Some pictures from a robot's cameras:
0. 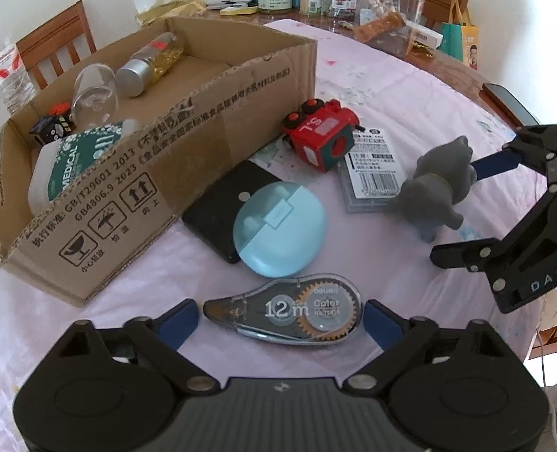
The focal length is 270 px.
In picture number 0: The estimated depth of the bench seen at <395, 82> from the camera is 285 mm.
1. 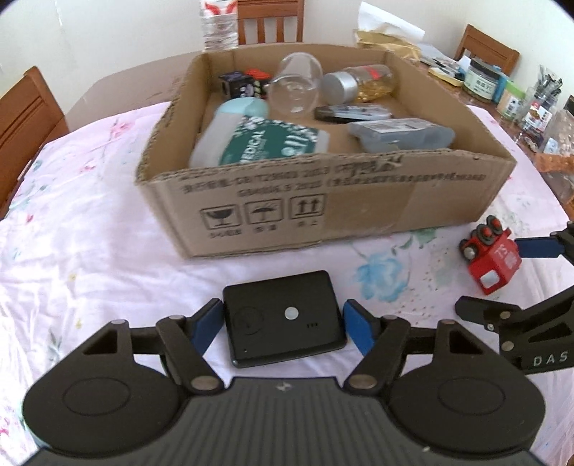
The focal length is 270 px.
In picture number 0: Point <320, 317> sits 137 mm from the camera.
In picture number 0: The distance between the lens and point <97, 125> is 215 mm.
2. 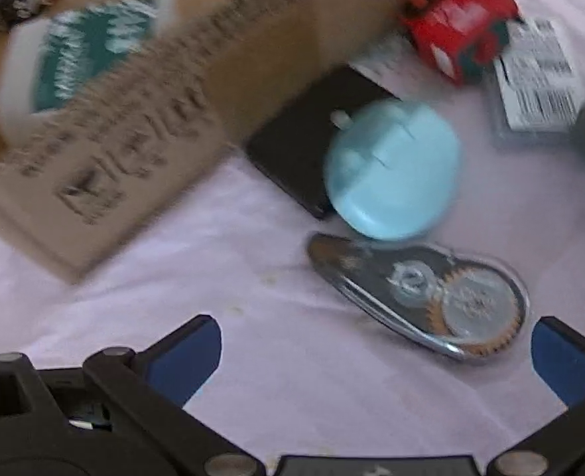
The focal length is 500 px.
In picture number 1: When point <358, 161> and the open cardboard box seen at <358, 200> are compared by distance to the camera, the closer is point <358, 161>.
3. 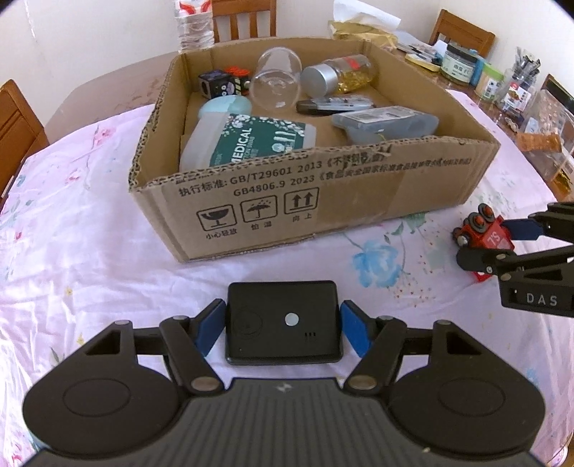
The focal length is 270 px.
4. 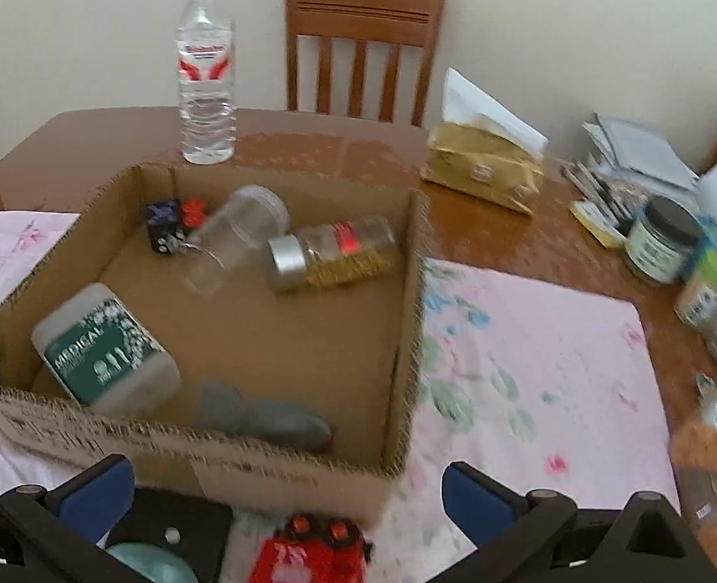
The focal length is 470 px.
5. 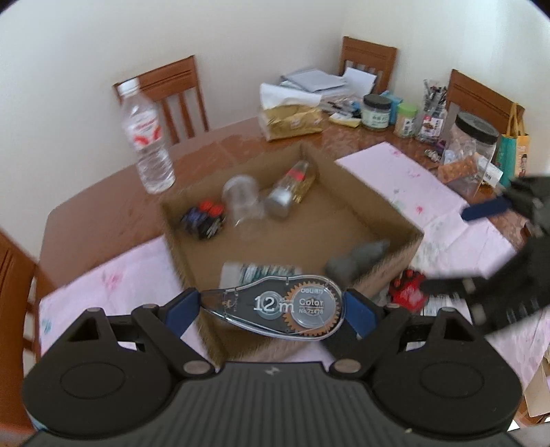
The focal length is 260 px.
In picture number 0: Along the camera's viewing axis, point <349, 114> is 185 mm out.
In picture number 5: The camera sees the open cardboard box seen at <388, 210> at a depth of 288 mm.
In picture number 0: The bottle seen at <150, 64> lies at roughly 237 mm from the camera.
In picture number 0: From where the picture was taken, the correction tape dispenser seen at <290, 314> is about 138 mm away.
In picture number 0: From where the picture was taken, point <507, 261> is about 102 mm away.
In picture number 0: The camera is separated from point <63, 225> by 106 mm.
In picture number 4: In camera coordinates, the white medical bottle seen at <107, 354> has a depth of 244 mm.
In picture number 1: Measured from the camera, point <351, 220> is 165 mm away.
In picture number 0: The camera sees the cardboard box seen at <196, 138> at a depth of 150 mm.
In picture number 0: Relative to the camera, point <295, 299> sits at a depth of 143 mm.
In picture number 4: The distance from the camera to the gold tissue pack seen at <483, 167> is 495 mm.
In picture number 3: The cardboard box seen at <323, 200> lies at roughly 154 mm from the camera.
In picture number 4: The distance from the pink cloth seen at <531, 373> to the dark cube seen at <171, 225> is 305 mm.
